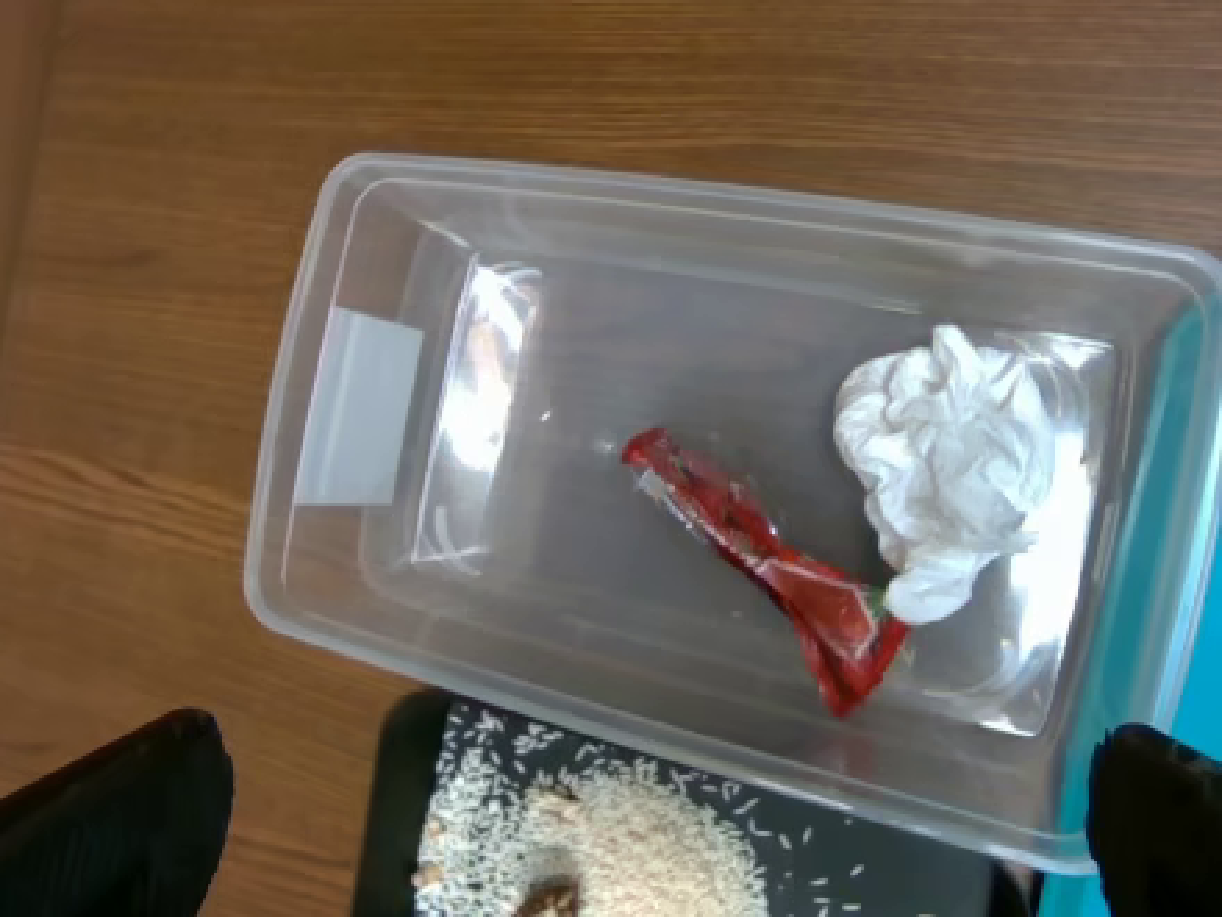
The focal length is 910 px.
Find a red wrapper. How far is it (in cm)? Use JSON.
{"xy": [848, 634], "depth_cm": 35.6}
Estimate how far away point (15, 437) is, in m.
0.531
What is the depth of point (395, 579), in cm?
42.7
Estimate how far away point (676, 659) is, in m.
0.397
